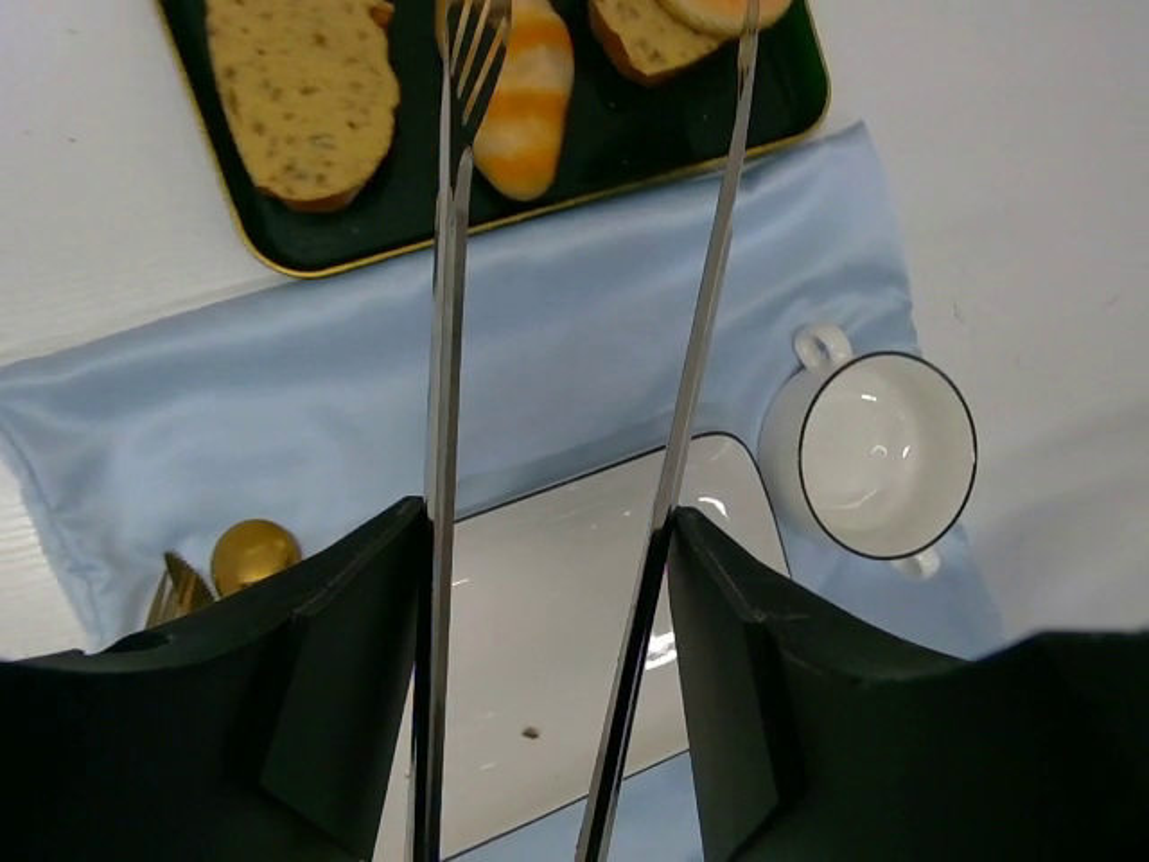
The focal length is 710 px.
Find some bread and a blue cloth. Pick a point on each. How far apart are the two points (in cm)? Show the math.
Bread: pixel (300, 67), depth ≈ 31.0 cm
Blue cloth: pixel (273, 404), depth ≈ 33.1 cm
Offset across the image ≈ 15.0 cm
Depth offset = 33.1 - 31.0 = 2.1 cm
Distance = √(offset across the image² + depth offset²) = √(15.0² + 2.1²) = 15.1 cm
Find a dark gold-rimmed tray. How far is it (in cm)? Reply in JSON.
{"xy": [632, 135], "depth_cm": 37.1}
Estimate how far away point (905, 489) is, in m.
0.398
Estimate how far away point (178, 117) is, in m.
0.323
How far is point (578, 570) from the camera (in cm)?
35.8
